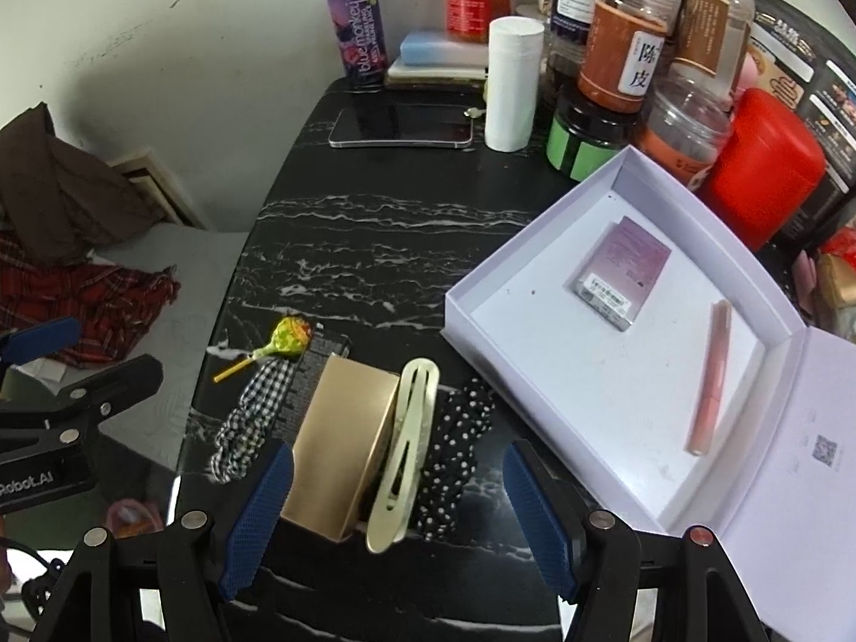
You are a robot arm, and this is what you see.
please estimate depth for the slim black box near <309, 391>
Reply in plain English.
The distance between the lens and the slim black box near <309, 391> is 22.6 cm.

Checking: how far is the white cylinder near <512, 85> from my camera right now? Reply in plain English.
The white cylinder near <512, 85> is at a depth of 23.6 cm.

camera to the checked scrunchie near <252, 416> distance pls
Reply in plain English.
The camera is separated from the checked scrunchie near <252, 416> by 21.8 cm.

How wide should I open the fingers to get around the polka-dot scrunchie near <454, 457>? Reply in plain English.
Width-wise, the polka-dot scrunchie near <454, 457> comes in at 2.8 cm.

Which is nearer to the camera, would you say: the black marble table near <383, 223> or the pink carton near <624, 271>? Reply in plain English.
Of the two, the black marble table near <383, 223> and the pink carton near <624, 271>, the one nearest the camera is the pink carton.

